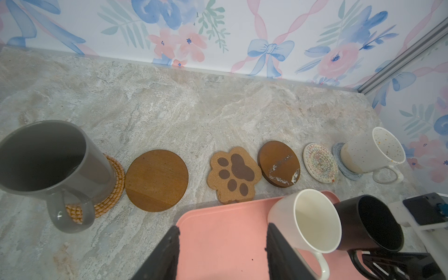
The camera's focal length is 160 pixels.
If a tape measure were stretched from the black cup to the paw, which way would it unroll in the image, left or right?
Answer:
left
Sweeping a ruler's edge bottom-to-top across the picture, which object does it meet first, the black cup or the paw?
Answer:
the black cup
After rotating the frame by 180°, which direction from the black cup, right or left, would you look to find the paw?
Answer:
right
If the photo were a map with north at the top, would the black cup be south of the paw?
Answer:
yes
To lose sight of the rattan coaster at (106, 204) as quickly as possible by panning, which way should the camera go, right or left?
Answer:
right
